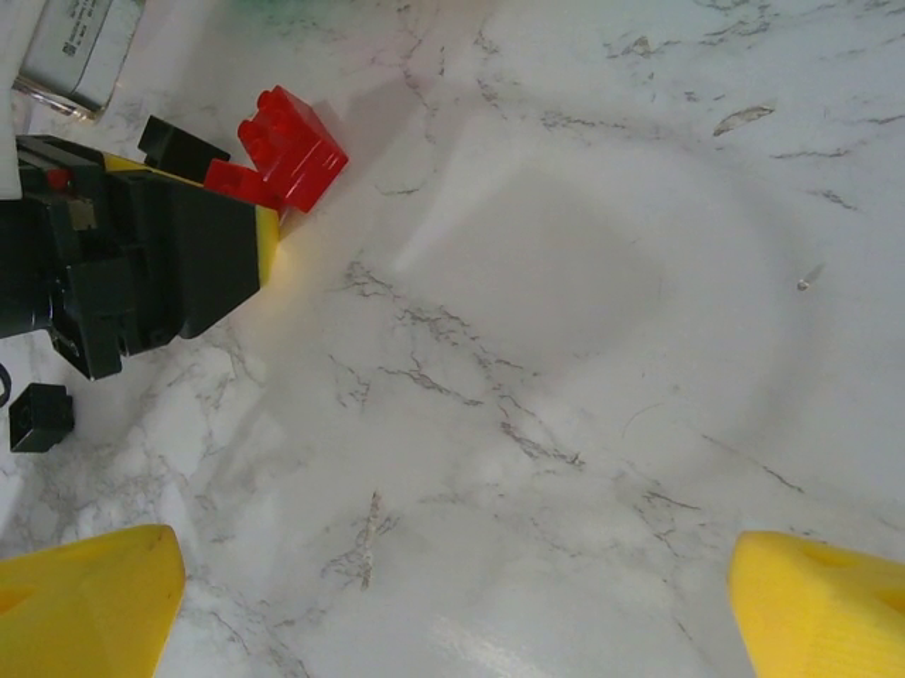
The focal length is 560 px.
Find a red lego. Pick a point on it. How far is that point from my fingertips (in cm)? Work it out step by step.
Where the fingertips would meet: at (455, 558), depth ≈ 9.3 cm
Red lego: at (297, 156), depth ≈ 23.6 cm
Ahead = object depth - fingertip depth = 23.6 - 9.3 = 14.3 cm
Right of the fingertips ≈ -6.6 cm
Down from the fingertips ≈ -11.6 cm
Distance = √(ahead² + right² + down²) = √(14.3² + (-6.6)² + (-11.6)²) = 19.6 cm
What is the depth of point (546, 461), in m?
0.167
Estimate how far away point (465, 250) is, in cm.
19.7
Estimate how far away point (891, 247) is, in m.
0.128
